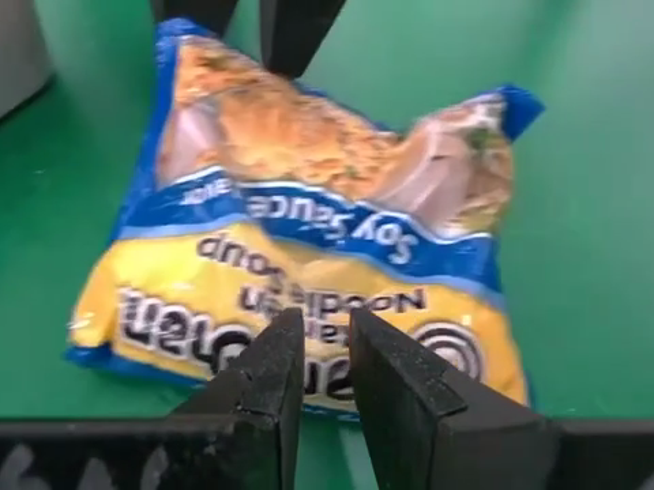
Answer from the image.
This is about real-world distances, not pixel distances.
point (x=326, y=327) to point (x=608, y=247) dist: 12.3 cm
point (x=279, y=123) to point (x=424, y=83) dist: 11.1 cm
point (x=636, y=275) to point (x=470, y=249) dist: 8.4 cm
